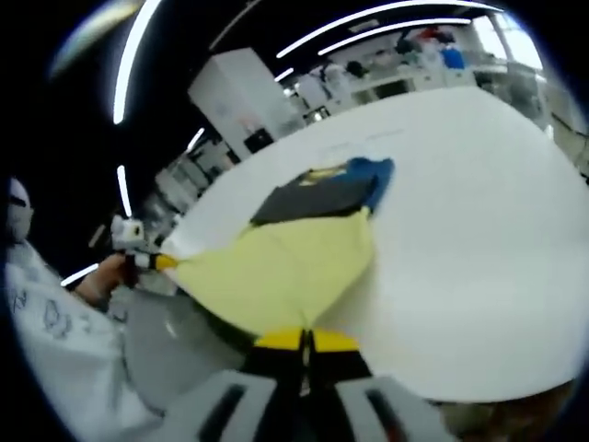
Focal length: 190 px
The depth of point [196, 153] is 202.6 in.
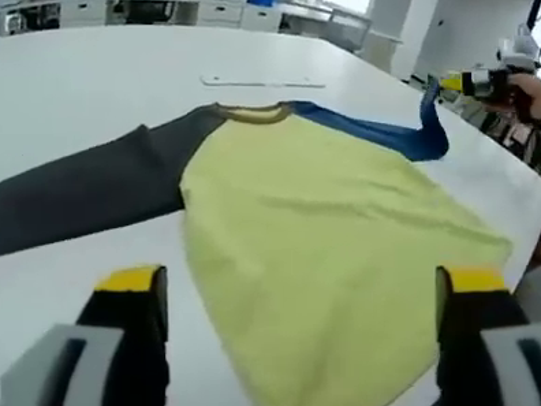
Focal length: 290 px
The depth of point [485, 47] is 127.6 in.
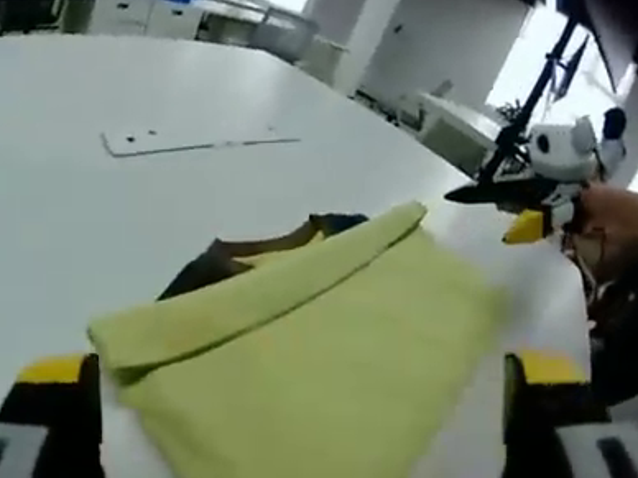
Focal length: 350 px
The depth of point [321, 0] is 151.3 in.
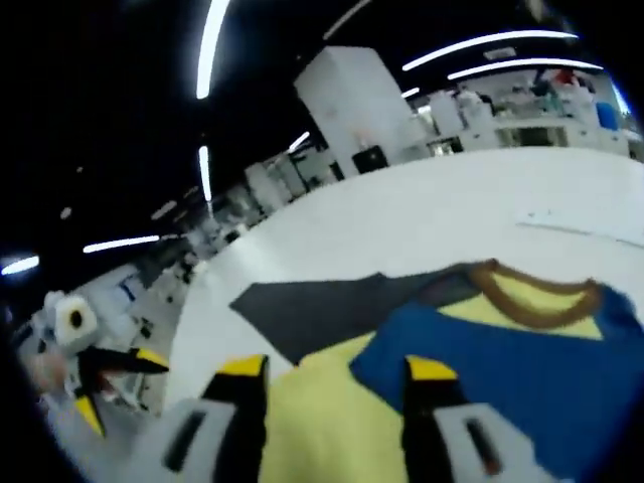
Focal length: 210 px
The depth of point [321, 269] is 14.8 in.
